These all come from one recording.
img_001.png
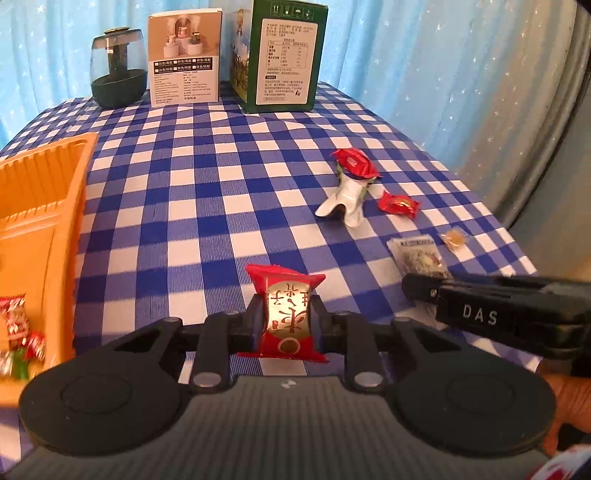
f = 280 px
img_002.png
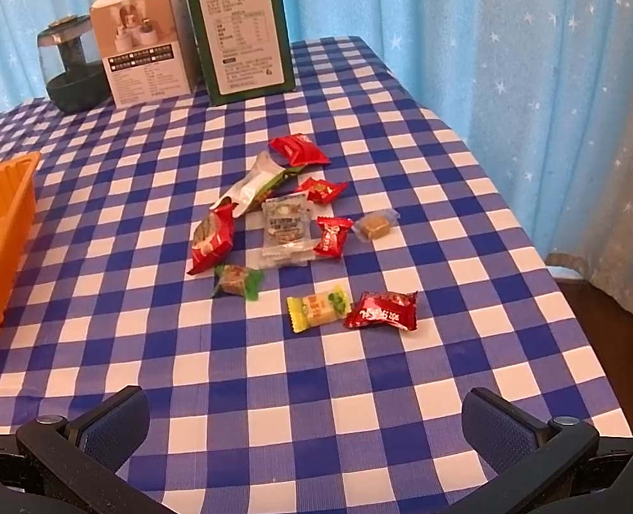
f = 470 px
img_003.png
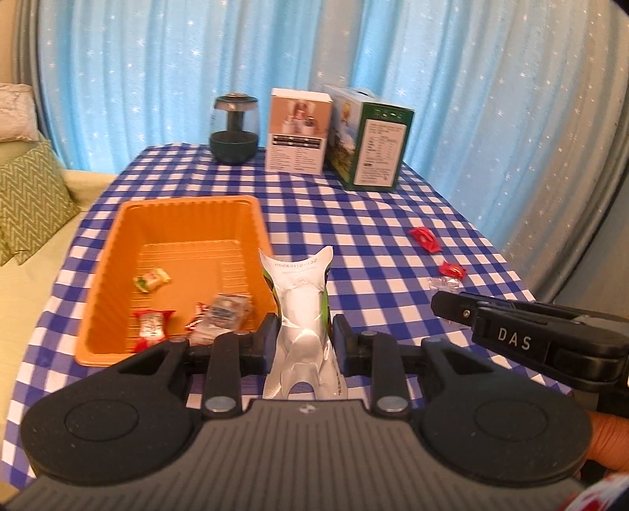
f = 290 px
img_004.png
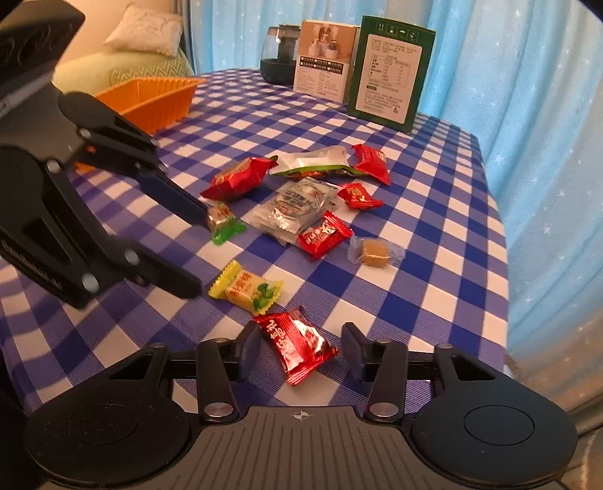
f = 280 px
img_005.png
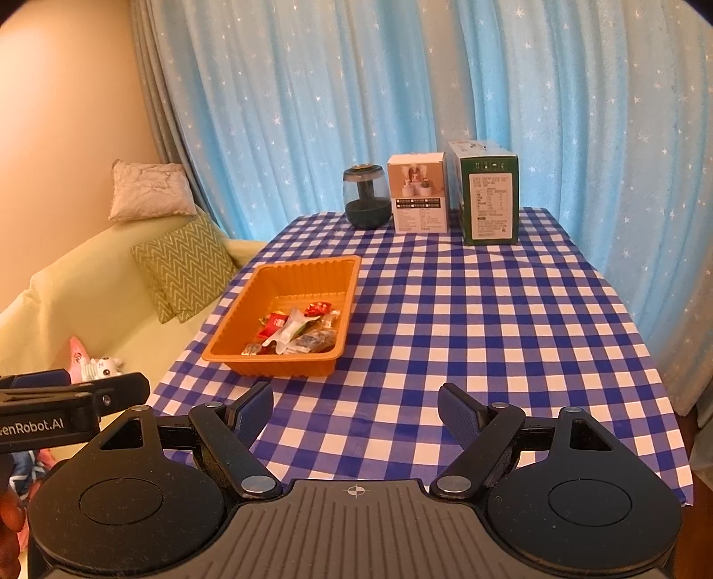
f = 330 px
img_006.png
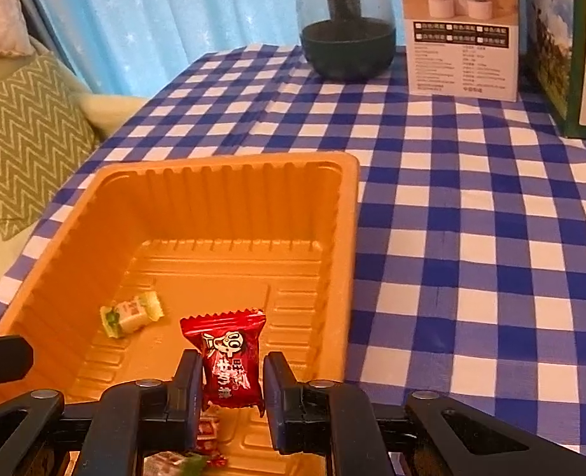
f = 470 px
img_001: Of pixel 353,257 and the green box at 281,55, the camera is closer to pixel 353,257.
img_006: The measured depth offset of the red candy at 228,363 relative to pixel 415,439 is 5.8 cm.
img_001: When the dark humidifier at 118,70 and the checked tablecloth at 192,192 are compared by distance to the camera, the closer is the checked tablecloth.
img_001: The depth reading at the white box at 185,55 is 39.3 cm.
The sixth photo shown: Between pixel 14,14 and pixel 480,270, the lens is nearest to pixel 480,270.
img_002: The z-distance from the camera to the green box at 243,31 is 60.8 cm.
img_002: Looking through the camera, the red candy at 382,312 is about 34.6 cm away.
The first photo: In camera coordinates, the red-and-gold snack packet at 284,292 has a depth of 14.6 cm.
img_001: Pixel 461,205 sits 32.9 cm from the camera.
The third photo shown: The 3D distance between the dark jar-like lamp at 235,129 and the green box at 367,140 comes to 31.5 cm.
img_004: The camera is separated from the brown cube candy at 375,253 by 21.7 cm.
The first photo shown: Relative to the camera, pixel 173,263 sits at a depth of 21.3 cm.
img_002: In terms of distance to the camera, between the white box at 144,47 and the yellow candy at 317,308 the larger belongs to the white box.
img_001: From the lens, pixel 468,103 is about 74.9 cm away.
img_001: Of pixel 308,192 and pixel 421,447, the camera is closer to pixel 421,447.
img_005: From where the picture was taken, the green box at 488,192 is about 63.6 cm away.
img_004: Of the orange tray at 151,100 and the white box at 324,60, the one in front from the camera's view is the orange tray.
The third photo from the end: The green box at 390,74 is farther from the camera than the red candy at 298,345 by 23.3 cm.
